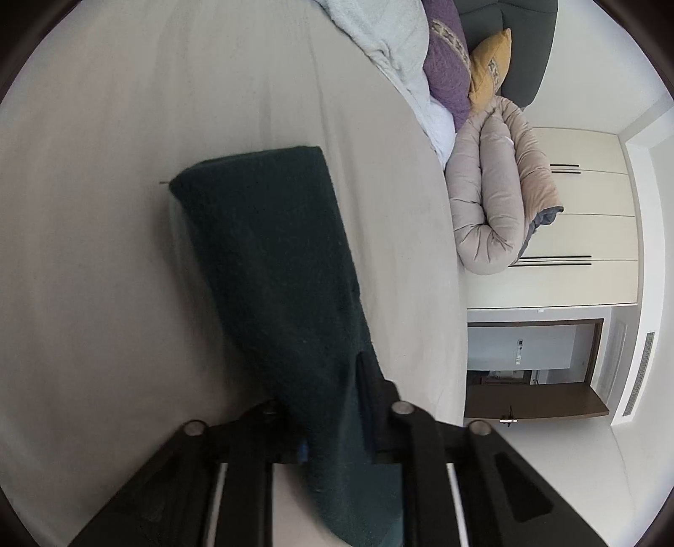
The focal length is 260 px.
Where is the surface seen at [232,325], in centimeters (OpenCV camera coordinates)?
(-3.9, 1.3, 9.0)

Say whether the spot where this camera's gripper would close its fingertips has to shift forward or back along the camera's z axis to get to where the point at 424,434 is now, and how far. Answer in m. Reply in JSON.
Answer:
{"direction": "back", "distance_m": 0.060}

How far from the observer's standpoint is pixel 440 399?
1.636 feet

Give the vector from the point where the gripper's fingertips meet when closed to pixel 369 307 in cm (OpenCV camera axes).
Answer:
(2.4, -2.2, 5.6)

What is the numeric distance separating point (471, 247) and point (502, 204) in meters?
0.188

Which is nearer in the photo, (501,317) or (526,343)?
(501,317)

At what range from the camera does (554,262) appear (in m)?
1.550

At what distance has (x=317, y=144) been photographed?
13.3 centimetres

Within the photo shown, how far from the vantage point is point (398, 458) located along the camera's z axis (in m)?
0.071

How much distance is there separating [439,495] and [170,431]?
88 mm

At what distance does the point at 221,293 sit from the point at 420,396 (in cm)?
32.3

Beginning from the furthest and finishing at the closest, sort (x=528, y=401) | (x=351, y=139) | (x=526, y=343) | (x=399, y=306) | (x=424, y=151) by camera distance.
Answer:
(x=526, y=343) → (x=528, y=401) → (x=424, y=151) → (x=399, y=306) → (x=351, y=139)

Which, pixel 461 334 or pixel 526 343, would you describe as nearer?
pixel 461 334

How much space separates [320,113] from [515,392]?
113.62 inches

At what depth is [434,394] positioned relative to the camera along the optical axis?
42.6 centimetres

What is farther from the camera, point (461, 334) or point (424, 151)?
point (461, 334)

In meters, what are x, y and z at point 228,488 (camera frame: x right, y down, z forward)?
(-0.029, 0.052, 0.048)

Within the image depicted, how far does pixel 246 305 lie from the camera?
88mm

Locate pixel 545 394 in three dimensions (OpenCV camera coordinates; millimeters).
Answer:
(2119, 1059, 1814)

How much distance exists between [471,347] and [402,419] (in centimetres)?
382.1

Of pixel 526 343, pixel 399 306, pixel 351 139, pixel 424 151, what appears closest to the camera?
pixel 351 139

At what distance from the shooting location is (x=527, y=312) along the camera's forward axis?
207.7 cm

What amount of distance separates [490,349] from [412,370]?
12.007 ft

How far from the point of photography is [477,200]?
744 millimetres

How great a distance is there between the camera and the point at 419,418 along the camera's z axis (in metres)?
0.079

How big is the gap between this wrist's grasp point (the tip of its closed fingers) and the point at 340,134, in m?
0.147

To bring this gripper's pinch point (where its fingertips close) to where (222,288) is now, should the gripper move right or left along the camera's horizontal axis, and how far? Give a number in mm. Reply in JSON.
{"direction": "left", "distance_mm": 41}
